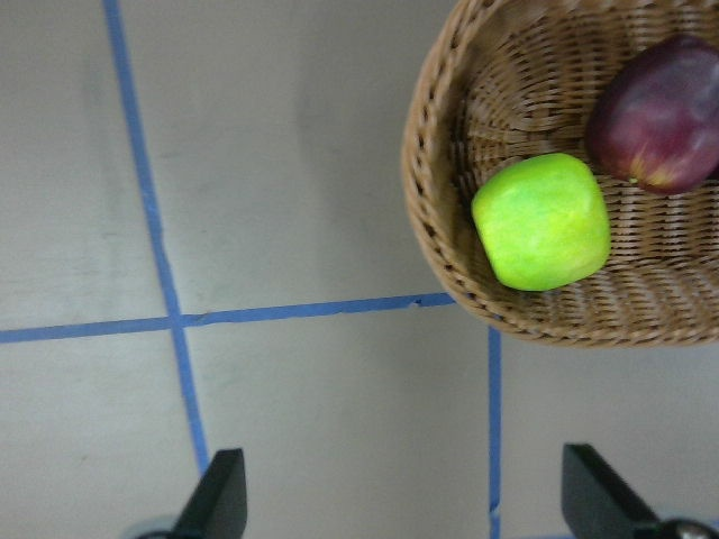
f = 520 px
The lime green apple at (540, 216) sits 29.2 cm from the camera.
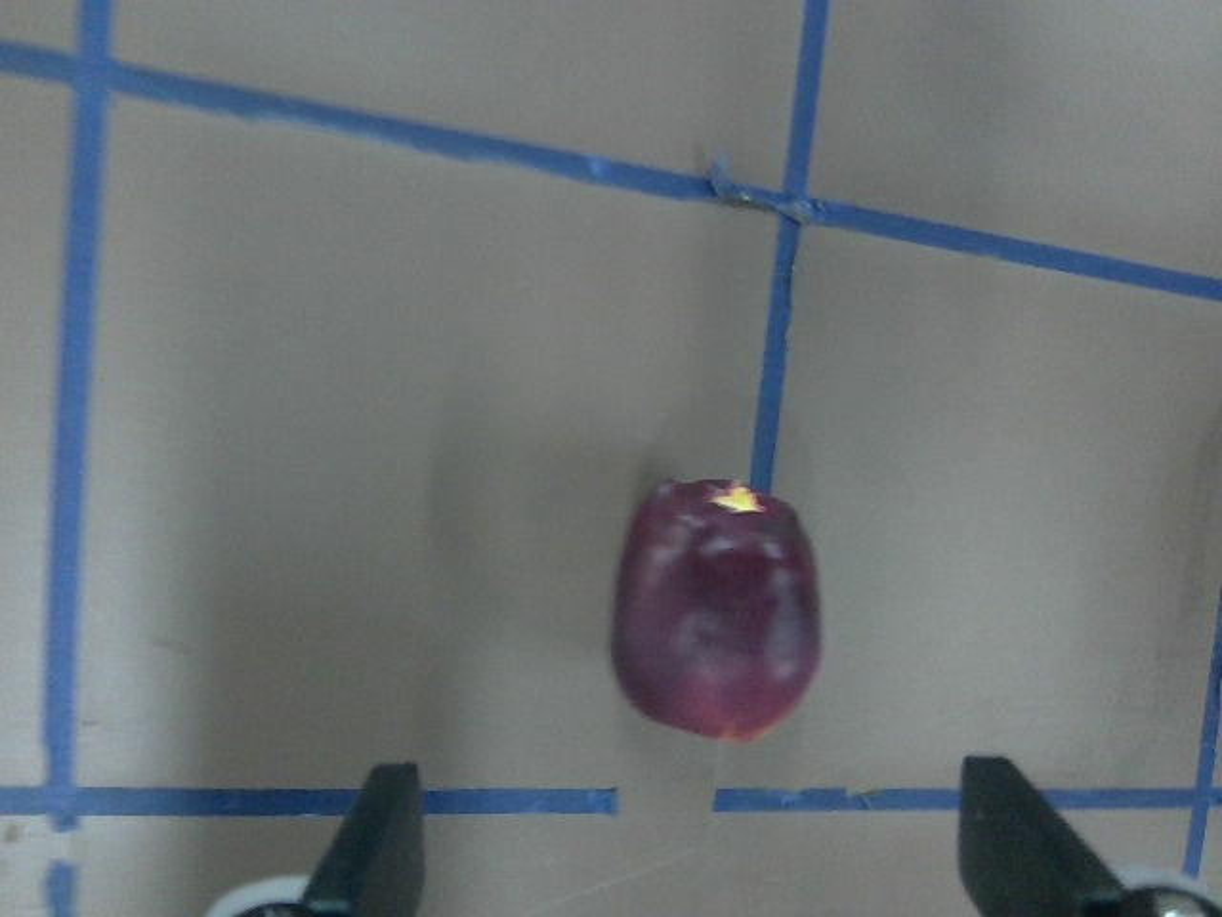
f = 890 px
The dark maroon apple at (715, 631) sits 29.7 cm from the camera.
